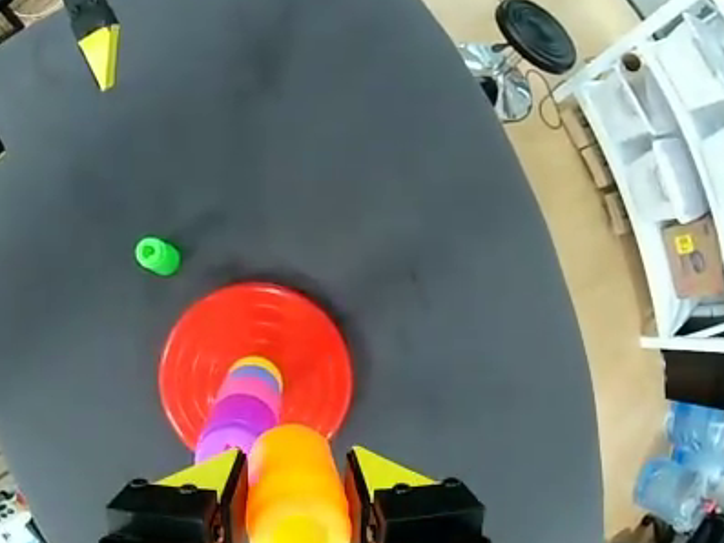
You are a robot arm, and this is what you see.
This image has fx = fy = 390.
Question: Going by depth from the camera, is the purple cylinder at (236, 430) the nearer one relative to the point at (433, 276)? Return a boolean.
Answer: True

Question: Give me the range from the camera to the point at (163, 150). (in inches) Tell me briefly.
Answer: Depth: 13.0 in.

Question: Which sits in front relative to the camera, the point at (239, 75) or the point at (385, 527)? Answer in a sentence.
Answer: That's the point at (385, 527).

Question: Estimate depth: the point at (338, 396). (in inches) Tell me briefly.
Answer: Looks like 12.5 in.

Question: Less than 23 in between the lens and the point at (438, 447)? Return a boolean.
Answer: True

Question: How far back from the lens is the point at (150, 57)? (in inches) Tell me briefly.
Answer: 13.4 in.

